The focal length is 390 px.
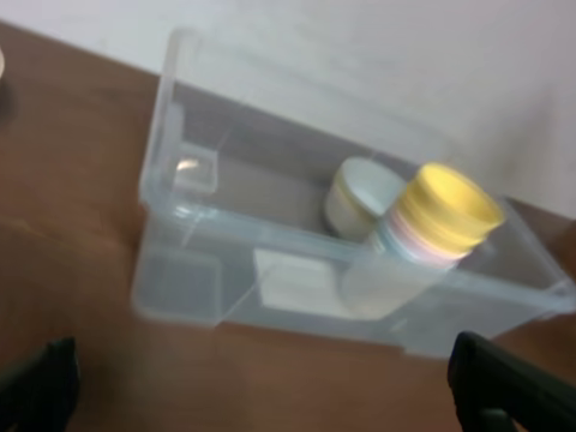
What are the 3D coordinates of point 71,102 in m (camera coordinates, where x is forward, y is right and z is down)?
(0.443, -0.259, -0.136)

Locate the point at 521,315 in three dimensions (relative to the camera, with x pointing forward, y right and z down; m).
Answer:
(0.368, 0.210, 0.090)

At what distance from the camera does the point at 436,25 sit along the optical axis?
59.9 cm

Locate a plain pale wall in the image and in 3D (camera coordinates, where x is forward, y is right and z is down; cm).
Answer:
(411, 72), at (64.8, 19.8, -23.2)

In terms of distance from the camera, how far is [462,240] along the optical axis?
324mm

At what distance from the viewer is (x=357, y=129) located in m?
0.499

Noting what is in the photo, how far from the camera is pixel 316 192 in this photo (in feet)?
1.780

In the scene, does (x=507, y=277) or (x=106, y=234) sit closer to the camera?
(x=106, y=234)

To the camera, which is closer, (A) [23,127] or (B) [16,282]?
(B) [16,282]

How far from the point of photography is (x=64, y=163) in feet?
1.228

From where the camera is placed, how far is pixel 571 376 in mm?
534

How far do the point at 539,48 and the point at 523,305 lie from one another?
0.507m

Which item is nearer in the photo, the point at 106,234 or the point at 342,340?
the point at 106,234

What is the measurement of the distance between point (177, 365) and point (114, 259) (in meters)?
0.108

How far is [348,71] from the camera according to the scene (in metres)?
0.629

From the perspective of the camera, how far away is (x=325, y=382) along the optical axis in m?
0.345

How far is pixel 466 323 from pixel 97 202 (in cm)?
37.0

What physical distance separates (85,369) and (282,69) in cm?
34.7
